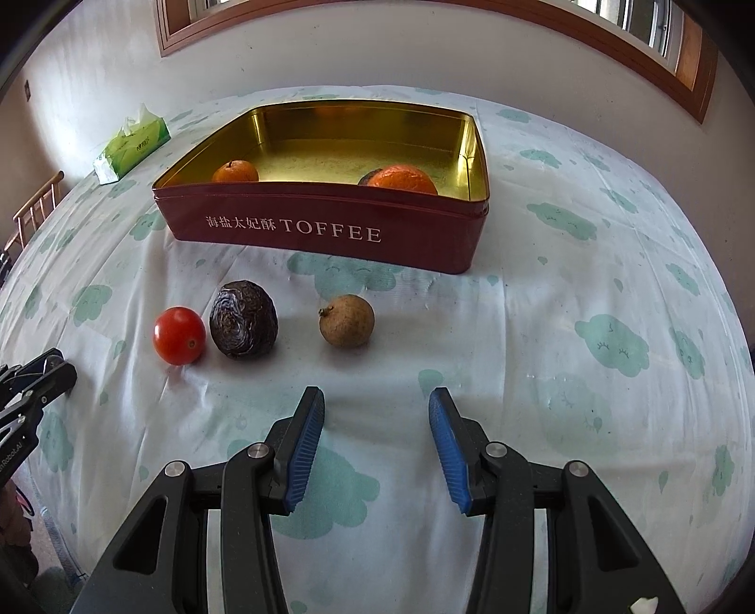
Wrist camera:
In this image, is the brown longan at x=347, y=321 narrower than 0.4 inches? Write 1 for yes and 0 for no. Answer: 0
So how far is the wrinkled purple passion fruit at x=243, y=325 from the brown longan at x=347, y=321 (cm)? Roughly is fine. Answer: roughly 5 centimeters
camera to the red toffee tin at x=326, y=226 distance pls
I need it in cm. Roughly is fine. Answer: roughly 16 centimeters
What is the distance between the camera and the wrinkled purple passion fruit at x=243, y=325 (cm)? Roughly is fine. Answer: roughly 12 centimeters
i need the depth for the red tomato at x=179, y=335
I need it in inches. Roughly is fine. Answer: roughly 5 inches
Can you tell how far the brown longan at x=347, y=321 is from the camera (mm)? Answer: roughly 127 millimeters
